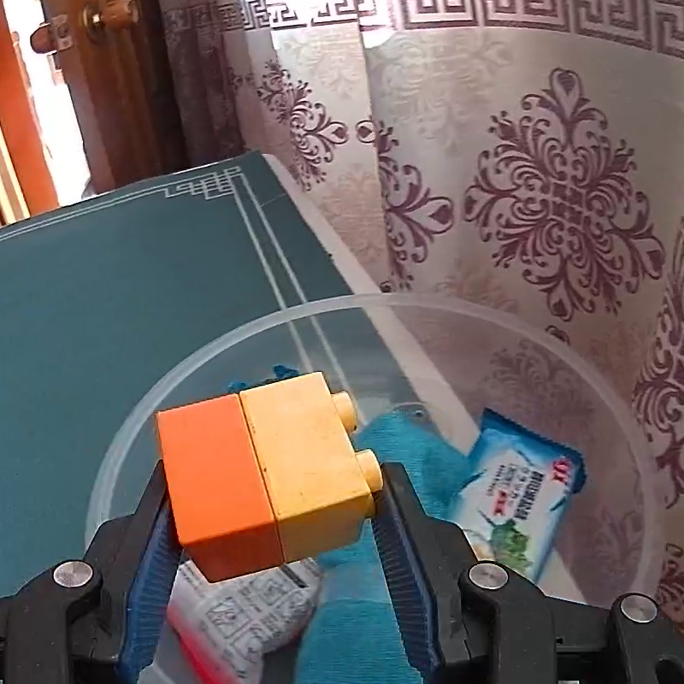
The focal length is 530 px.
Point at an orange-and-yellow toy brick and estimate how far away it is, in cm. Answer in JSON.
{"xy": [307, 499], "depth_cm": 9.7}
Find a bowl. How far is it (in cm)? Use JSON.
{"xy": [439, 361], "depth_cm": 27.2}
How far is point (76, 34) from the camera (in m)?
0.660
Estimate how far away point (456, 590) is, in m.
0.074
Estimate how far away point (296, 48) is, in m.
0.401
